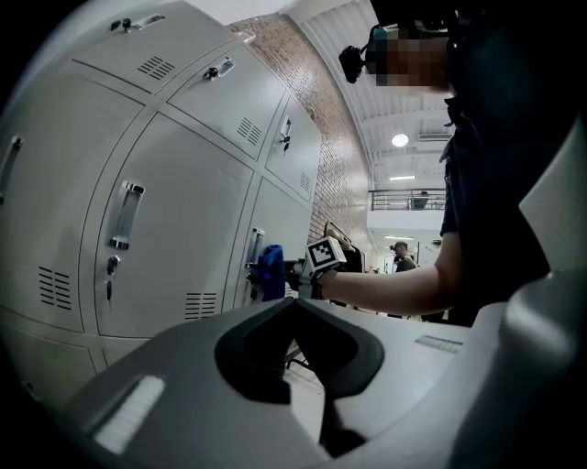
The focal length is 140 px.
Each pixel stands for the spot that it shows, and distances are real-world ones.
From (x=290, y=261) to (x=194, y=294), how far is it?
234mm

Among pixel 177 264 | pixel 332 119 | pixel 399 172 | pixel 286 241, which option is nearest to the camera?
pixel 177 264

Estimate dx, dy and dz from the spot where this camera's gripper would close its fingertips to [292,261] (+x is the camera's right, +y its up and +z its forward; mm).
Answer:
(-12, -20, 243)

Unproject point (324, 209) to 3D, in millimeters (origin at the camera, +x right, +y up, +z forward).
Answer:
(395, 311, 1751)

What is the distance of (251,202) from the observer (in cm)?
34.7

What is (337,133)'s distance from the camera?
2.15m

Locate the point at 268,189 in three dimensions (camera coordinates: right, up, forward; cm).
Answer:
(-7.4, 12.9, 39.0)

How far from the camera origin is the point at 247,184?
13.07 inches

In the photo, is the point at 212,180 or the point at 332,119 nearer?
the point at 212,180

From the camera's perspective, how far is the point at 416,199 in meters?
3.70

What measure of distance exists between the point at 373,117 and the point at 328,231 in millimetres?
4392

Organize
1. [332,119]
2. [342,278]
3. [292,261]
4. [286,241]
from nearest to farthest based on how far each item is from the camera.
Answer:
[342,278] → [292,261] → [286,241] → [332,119]

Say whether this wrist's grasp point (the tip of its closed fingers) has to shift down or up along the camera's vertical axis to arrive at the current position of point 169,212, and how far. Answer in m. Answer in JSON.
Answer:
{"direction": "up", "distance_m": 0.092}

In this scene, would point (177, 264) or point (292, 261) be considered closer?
point (177, 264)

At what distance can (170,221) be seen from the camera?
0.20 metres

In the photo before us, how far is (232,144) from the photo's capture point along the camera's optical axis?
28.7cm

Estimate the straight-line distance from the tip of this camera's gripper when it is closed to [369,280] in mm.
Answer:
243

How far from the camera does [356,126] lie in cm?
339.0

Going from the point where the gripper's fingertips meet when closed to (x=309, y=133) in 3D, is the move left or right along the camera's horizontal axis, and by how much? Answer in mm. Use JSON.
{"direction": "right", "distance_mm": 68}

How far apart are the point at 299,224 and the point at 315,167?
0.33m

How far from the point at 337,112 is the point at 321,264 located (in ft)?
10.79

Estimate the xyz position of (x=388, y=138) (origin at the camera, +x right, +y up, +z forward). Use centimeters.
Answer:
(304.8, 305.4, 342.7)

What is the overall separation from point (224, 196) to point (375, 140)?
17.402 feet

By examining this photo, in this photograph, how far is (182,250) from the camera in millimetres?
219

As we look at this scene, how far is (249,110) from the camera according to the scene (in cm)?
30.7

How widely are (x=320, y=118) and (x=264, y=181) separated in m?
2.05
